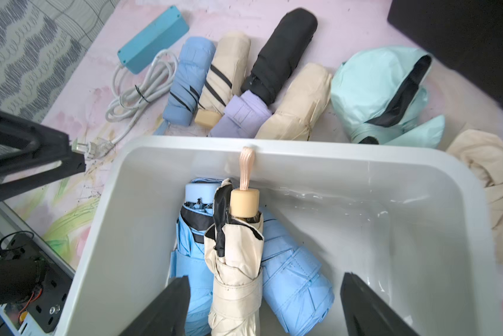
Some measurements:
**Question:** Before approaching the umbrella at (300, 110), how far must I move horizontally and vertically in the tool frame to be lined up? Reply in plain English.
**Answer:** It's 4.6 cm right and 4.2 cm up.

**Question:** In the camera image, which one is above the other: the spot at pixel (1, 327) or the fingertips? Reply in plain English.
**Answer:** In the camera image, the fingertips are above the spot at pixel (1, 327).

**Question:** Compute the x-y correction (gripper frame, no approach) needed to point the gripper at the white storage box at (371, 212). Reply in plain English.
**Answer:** Move 13.8 cm right and 6.9 cm down.

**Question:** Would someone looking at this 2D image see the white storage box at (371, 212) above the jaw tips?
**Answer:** Yes.

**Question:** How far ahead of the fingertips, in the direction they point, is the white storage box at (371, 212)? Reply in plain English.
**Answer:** Looks like 14.7 cm.

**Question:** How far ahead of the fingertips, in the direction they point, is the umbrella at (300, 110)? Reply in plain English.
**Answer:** Approximately 20.2 cm.

